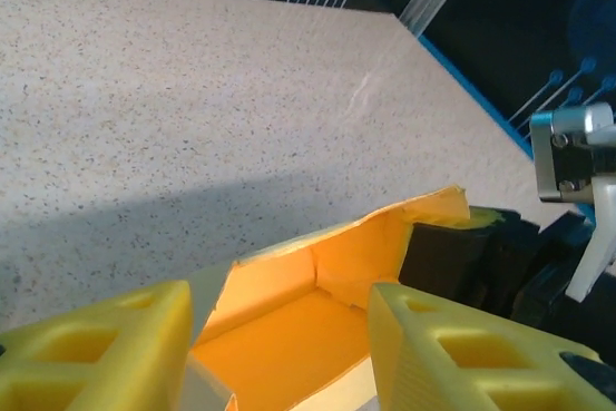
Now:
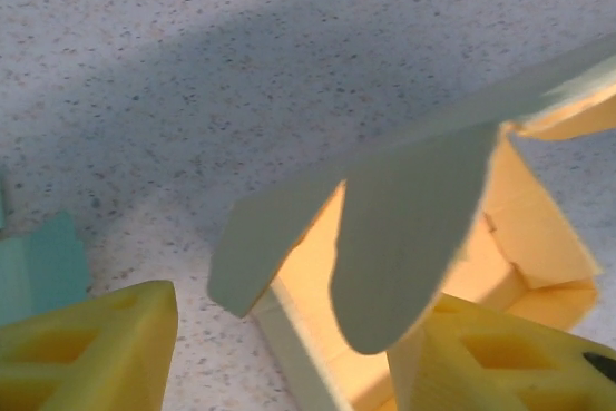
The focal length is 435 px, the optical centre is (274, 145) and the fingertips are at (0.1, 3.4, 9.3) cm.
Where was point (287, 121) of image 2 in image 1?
[195, 254]
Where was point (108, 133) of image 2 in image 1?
[49, 227]
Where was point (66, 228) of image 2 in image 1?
out of view
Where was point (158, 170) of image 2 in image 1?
[79, 266]
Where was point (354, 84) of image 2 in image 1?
[255, 238]
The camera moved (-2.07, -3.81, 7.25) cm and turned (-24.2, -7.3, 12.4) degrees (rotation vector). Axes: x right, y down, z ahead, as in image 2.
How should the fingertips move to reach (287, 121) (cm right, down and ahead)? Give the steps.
Same point in image 1: (195, 254)
Lens distortion: small
With the camera's turn undone = (195, 254) rotated by (24.2, 7.3, -12.4) degrees = (257, 76)
Disparity in y = 76 - 121 = -45 px
Pixels from centre = 76 - 145 = -69 px
Depth = (focal length × move down - pixels from centre × move ahead) / disparity = (435 × (-3.81) - (-69) × 7.25) / (-45) = (-1657.35 - (-500.25)) / (-45) = -1157.1 / (-45) = 25.7 cm
Right of the camera = (x - centre x) × depth / focal length = (287 - 274) × 25.7 / 435 = 0.8 cm
Down from the camera = (y - centre y) × depth / focal length = (121 - 145) × 25.7 / 435 = -1.4 cm
From the fingertips = (right, down, depth) - fingertips = (0.8, -1.4, 25.7) - (0.1, 3.4, 9.3) = (0.7, -4.8, 16.4) cm
Between the fingers? no
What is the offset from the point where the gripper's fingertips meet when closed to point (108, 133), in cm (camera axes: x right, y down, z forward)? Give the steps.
Same point in image 1: (49, 227)
Lens distortion: small
With the camera's turn undone = (49, 227) rotated by (24.2, 7.3, -12.4) degrees = (119, 81)
Disparity in y = 81 - 133 = -52 px
Pixels from centre = 81 - 145 = -64 px
Depth = (focal length × move down - pixels from centre × move ahead) / disparity = (435 × (-3.81) - (-64) × 7.25) / (-52) = (-1657.35 - (-464)) / (-52) = -1193.35 / (-52) = 22.9 cm
Right of the camera = (x - centre x) × depth / focal length = (108 - 274) × 22.9 / 435 = -8.7 cm
Down from the camera = (y - centre y) × depth / focal length = (133 - 145) × 22.9 / 435 = -0.6 cm
From the fingertips = (right, down, depth) - fingertips = (-8.7, -0.6, 22.9) - (0.1, 3.4, 9.3) = (-8.8, -4.0, 13.6) cm
Between the fingers? no
